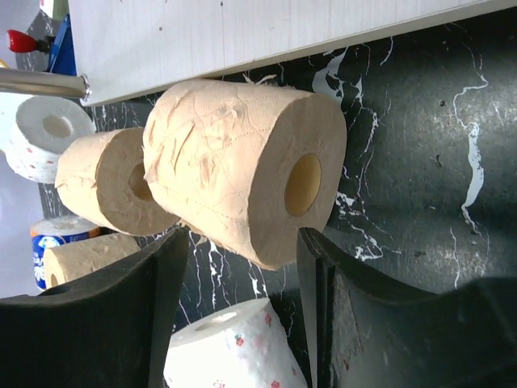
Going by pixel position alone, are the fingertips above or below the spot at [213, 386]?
In the frame, the fingertips are above the spot at [213, 386].
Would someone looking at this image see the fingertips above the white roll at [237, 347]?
Yes.
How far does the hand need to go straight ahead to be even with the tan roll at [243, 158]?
About 3.9 cm.
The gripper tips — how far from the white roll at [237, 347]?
I'd put it at 12.9 cm.
